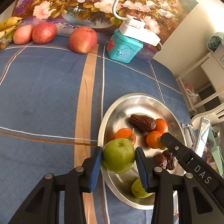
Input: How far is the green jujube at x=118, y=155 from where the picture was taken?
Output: 9.9 cm
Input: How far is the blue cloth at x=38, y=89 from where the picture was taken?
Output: 15.4 cm
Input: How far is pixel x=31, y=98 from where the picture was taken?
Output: 14.3 cm
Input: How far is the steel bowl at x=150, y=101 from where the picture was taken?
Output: 22.8 cm
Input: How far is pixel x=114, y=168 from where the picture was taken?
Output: 10.3 cm
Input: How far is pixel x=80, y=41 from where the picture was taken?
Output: 20.3 cm
